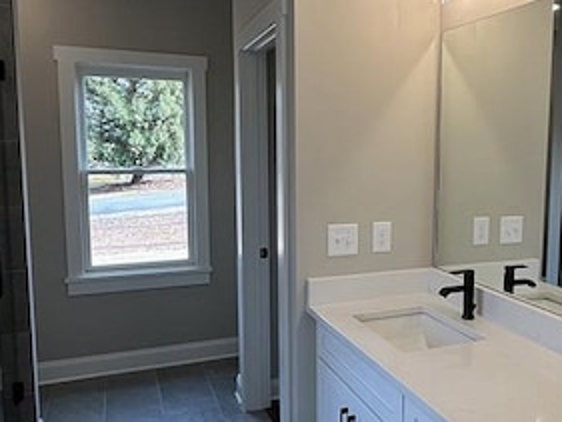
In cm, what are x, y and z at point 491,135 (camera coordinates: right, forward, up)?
(85, 219, 31)

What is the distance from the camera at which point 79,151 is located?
4008 mm

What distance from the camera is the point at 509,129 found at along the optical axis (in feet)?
6.90

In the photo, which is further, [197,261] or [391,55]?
[197,261]

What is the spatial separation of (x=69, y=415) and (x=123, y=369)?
606mm

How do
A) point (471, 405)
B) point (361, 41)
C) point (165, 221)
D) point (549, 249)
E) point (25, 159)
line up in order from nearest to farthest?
point (471, 405) → point (549, 249) → point (361, 41) → point (25, 159) → point (165, 221)

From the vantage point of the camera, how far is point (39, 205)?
13.0ft

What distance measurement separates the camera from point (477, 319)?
2.16 metres

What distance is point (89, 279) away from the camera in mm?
4081

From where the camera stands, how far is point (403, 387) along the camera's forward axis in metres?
1.59

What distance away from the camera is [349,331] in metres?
2.06

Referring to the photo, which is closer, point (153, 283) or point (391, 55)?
point (391, 55)

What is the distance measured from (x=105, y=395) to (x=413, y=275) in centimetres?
231

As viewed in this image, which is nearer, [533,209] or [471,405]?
[471,405]

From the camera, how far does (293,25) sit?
2259mm

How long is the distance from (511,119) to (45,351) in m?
3.34

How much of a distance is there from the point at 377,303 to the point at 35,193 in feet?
8.18

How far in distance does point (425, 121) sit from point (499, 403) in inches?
53.0

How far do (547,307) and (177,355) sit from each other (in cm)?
300

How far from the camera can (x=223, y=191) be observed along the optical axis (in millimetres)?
4234

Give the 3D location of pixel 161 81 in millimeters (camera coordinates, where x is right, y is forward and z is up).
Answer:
(-767, 4137, 886)

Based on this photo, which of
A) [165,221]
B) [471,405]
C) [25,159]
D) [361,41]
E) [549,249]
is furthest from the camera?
[165,221]

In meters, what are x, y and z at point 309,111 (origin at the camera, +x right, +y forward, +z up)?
(0.13, 2.29, 0.40)
